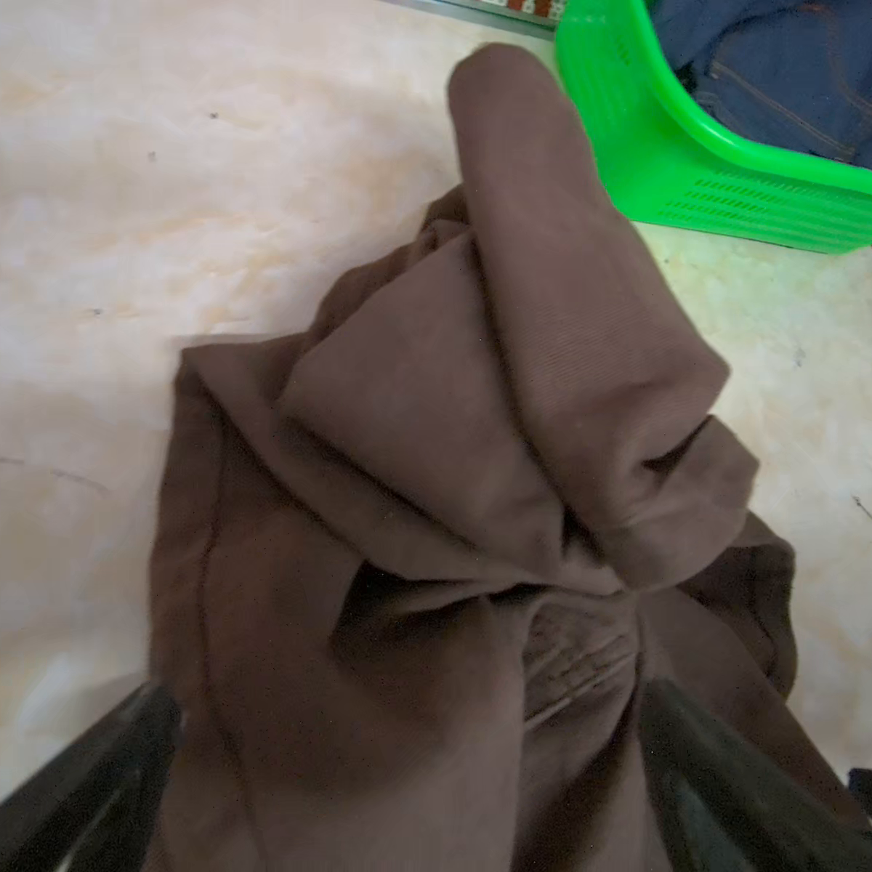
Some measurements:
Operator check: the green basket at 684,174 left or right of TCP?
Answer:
right
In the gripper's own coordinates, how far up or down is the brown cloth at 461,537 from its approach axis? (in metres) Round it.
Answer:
down 0.03 m
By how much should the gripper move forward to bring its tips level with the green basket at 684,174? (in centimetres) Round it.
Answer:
31 cm
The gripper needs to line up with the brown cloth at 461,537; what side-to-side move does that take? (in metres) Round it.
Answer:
right 0.02 m
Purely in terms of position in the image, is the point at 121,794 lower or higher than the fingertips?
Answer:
lower
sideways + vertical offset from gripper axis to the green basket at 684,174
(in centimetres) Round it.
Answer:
right 19 cm, up 8 cm
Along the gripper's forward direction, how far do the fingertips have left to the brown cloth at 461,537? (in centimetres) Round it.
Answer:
9 cm
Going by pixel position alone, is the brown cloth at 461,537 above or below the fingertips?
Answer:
above
